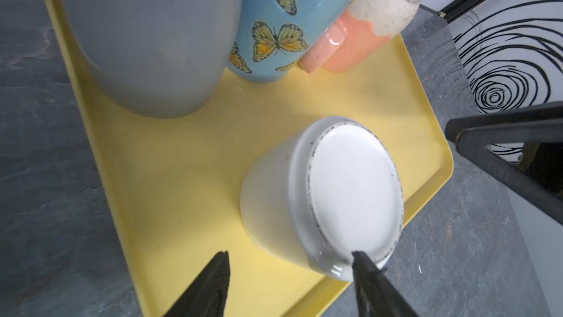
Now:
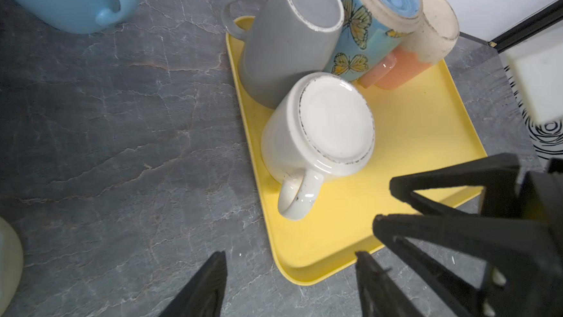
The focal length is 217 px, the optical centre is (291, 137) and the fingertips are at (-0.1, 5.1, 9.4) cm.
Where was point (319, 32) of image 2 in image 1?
out of view
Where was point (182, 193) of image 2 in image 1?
out of view
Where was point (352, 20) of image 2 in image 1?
out of view
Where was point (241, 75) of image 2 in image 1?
[84, 63]
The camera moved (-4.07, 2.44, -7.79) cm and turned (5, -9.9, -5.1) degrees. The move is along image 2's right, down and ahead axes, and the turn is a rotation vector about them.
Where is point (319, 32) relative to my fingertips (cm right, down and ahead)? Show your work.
Match in image 1: out of view, so can't triangulate
Estimated depth ≈ 16.2 cm
Right of the camera ≈ 2.2 cm
Down from the camera ≈ -7.3 cm
From the fingertips = (right, down, depth) - fingertips = (2.2, -7.3, 16.2) - (-0.1, 5.1, 9.4) = (2.3, -12.4, 6.8) cm
If I closed now, would that point be between the fingertips? no
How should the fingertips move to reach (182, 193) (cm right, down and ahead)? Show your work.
Match in image 1: out of view, so can't triangulate
Estimated depth ≈ 18.8 cm
Right of the camera ≈ -9.5 cm
Down from the camera ≈ 4.6 cm
From the fingertips = (right, down, depth) - fingertips = (-9.5, 4.6, 18.8) - (-0.1, 5.1, 9.4) = (-9.4, -0.5, 9.4) cm
If I closed now, would that point be between the fingertips? no
